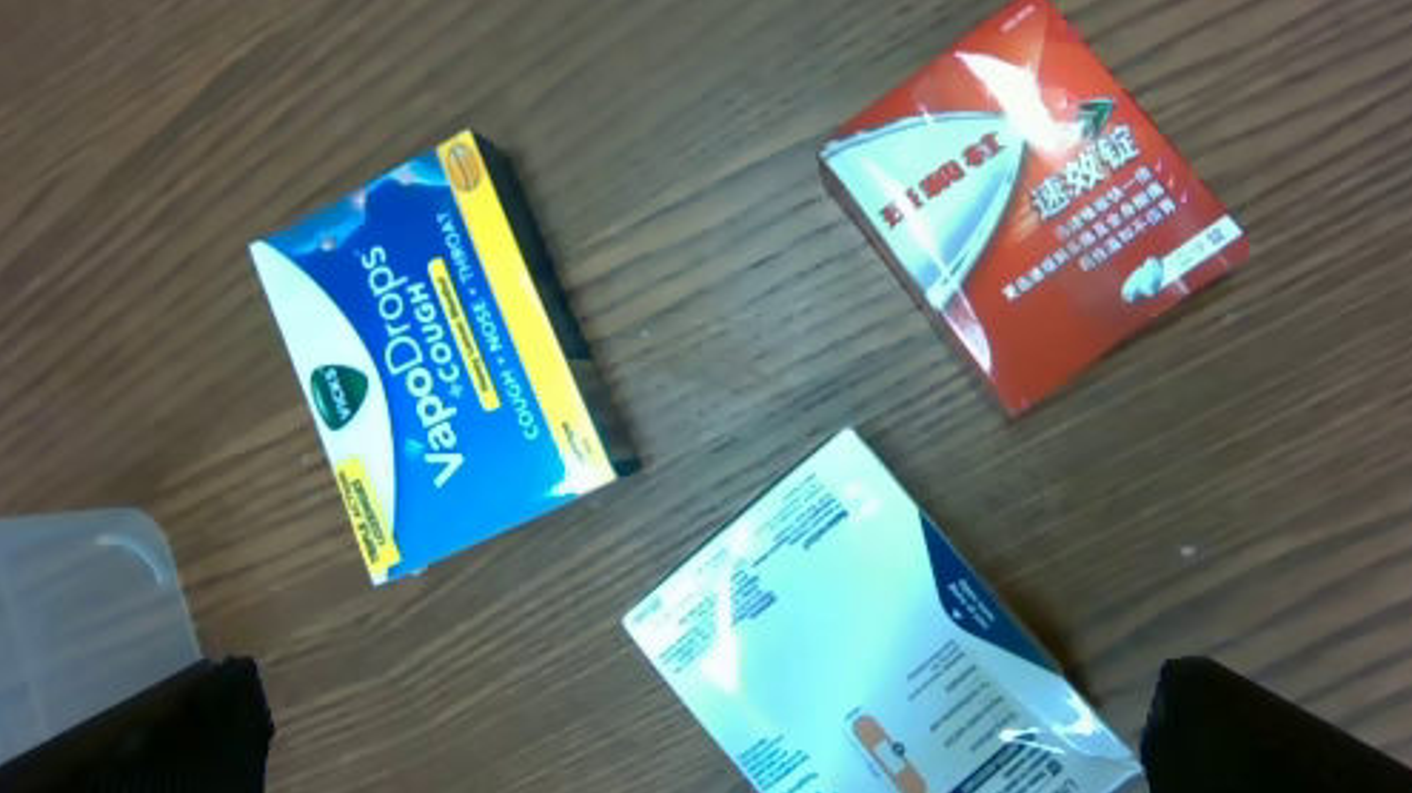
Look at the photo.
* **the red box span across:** 7 centimetres.
